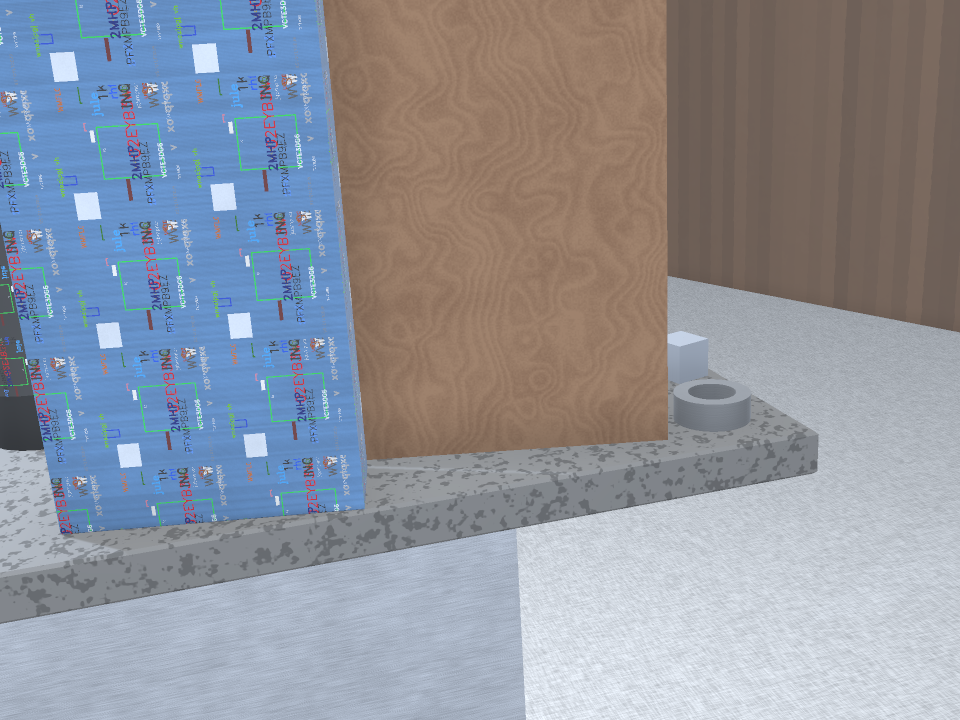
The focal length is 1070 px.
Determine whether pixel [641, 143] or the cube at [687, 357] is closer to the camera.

Pixel [641, 143]

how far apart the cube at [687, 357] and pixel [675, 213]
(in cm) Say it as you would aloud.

Four hundred thirty centimetres

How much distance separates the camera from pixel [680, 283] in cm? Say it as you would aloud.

Four hundred ninety-five centimetres

